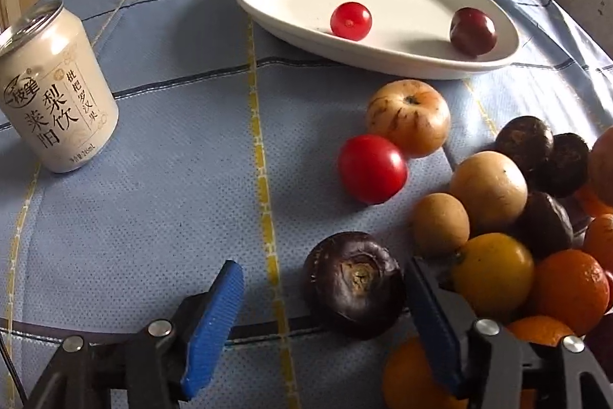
Query: Depth to the dark purple round fruit located at 353,284, please.
Result: ~11.0 cm
Query: How wide must the gripper open to fit around the cherry tomato located at 371,163?
Result: ~2.9 cm
Query: Tell me the distance from the viewpoint to the blue cloth.
Result: ~12.6 cm
